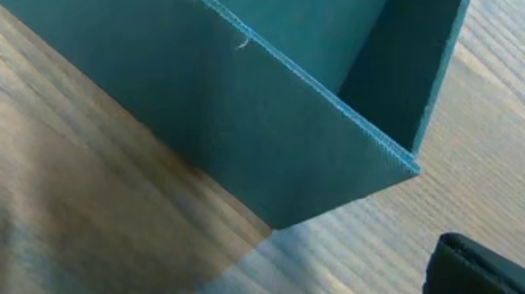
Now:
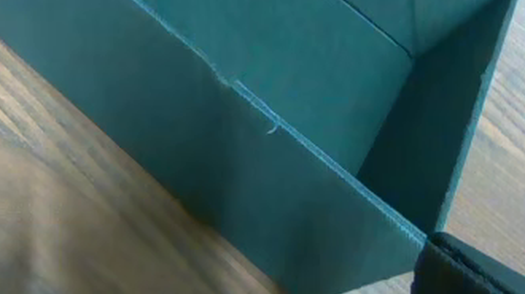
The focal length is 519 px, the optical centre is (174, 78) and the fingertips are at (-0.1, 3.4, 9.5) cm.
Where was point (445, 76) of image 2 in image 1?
out of view
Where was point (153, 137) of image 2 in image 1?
[118, 61]
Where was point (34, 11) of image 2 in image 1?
out of view
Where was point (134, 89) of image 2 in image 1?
[96, 9]
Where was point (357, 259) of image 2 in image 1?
[333, 180]
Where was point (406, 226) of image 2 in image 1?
[384, 140]
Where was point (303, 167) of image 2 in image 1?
[276, 82]
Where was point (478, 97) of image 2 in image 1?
[457, 14]
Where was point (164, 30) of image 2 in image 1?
out of view
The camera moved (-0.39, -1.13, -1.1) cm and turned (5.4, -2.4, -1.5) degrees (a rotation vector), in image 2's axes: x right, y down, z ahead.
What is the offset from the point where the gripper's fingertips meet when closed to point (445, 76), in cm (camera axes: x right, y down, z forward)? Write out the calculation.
Same point in image 1: out of view, so can't triangulate
Estimated depth ≈ 24.4 cm
Right of the camera = (x − centre x) × depth / focal length = (445 − 174) × 24.4 / 519 = 12.7 cm
Down from the camera = (y − centre y) × depth / focal length = (76 − 78) × 24.4 / 519 = -0.1 cm
Offset = (right, down, depth) − fingertips = (12.7, -0.1, 24.4) − (-0.1, 3.4, 9.5) = (12.8, -3.5, 14.9) cm
Would closing now pinch that exact spot? no
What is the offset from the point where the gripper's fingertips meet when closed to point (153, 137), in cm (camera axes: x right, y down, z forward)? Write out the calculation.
Same point in image 1: (118, 61)
Lens distortion: small
Corrected for the turn = (118, 61) rotated by (-5.4, 2.4, 1.5) degrees = (140, 109)
Disparity in y = 109 − 137 = -28 px
Pixels from centre = 109 − 78 = 31 px
Depth = (focal length × move down − pixels from centre × move ahead) / disparity = (519 × (-1.13) − 31 × (-1.1)) / (-28) = (-586.47 − (-34.1)) / (-28) = -552.37 / (-28) = 19.7 cm
Right of the camera = (x − centre x) × depth / focal length = (153 − 174) × 19.7 / 519 = -0.8 cm
Down from the camera = (y − centre y) × depth / focal length = (137 − 78) × 19.7 / 519 = 2.2 cm
Offset = (right, down, depth) − fingertips = (-0.8, 2.2, 19.7) − (-0.1, 3.4, 9.5) = (-0.7, -1.2, 10.2) cm
Would closing now pinch that exact spot? no
